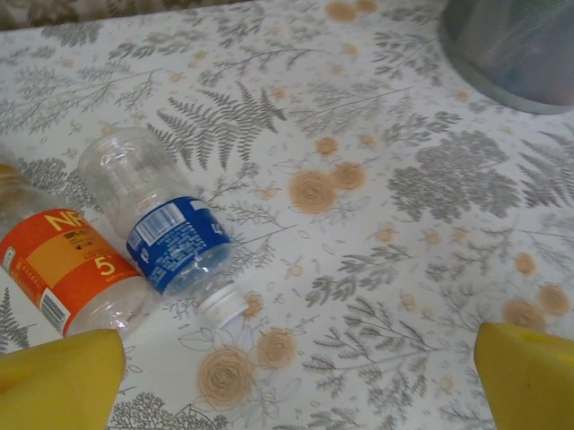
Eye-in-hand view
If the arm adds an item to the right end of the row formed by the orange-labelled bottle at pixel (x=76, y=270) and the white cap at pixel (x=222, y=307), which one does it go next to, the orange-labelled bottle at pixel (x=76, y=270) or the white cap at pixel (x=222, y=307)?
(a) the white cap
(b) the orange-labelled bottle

(a)

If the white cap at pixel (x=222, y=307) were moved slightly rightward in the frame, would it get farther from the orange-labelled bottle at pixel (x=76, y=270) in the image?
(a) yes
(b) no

(a)

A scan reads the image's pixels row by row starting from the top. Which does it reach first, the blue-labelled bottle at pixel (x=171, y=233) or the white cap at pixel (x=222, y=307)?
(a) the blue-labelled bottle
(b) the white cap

(a)

